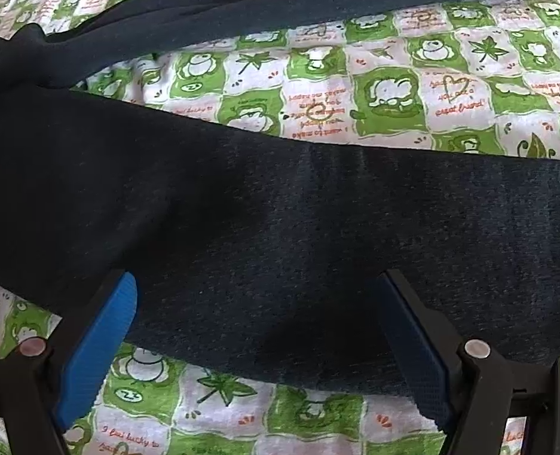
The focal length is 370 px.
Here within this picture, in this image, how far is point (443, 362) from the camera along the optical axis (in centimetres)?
7.5

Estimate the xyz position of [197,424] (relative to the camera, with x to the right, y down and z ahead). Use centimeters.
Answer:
(-3.4, 8.7, 14.1)

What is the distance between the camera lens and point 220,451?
0.13 meters

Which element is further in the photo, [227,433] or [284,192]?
[284,192]

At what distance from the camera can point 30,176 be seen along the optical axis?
0.679ft

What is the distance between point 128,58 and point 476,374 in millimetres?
299

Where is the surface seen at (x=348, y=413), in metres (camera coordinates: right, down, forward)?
(0.029, 0.077, 0.136)

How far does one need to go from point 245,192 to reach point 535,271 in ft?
0.48

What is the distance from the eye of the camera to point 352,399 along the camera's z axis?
139 millimetres

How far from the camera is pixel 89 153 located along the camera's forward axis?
8.25 inches

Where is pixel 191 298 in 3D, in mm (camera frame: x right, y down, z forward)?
(-40, 33, 166)

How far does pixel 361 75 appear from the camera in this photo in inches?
8.33

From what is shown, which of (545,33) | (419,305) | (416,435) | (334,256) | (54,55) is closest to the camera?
(419,305)

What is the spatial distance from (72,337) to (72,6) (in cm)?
41.0

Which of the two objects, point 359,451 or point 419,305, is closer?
point 419,305

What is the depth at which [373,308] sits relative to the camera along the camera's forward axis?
151mm

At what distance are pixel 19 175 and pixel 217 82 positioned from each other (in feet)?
0.51

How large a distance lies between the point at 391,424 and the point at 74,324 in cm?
12.2

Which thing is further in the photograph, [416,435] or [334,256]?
[334,256]

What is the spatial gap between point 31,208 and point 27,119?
8.9cm

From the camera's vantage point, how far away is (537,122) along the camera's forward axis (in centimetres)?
16.9

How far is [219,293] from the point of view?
0.17m

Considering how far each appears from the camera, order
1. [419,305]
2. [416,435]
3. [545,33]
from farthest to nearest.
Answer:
[545,33], [416,435], [419,305]
